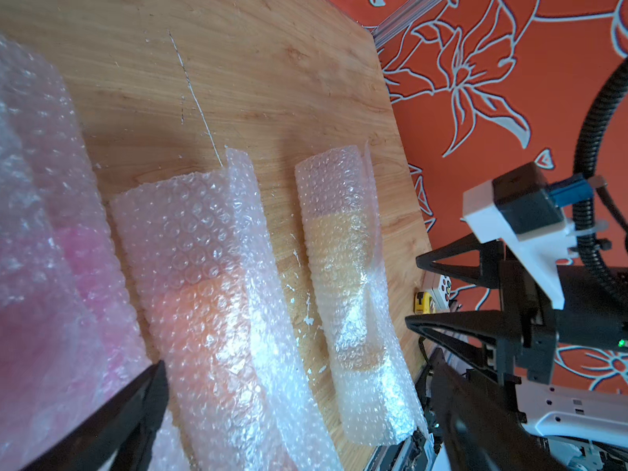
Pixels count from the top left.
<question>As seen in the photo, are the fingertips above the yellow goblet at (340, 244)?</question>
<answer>no</answer>
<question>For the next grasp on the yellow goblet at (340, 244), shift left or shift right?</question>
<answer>right</answer>
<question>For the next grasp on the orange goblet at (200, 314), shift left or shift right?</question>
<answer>left</answer>
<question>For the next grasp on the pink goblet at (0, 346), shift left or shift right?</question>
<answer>left</answer>
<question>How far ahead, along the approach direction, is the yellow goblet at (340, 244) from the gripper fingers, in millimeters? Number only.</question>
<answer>197</answer>
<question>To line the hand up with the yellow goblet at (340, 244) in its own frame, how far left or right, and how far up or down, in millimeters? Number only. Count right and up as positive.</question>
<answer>(47, -61)</answer>
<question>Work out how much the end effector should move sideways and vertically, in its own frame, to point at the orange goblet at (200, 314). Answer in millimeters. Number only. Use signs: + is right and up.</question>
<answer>(-59, -27)</answer>
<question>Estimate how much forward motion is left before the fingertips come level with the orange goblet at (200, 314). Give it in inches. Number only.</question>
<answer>2.3</answer>
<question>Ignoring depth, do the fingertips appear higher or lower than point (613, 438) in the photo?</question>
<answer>higher</answer>
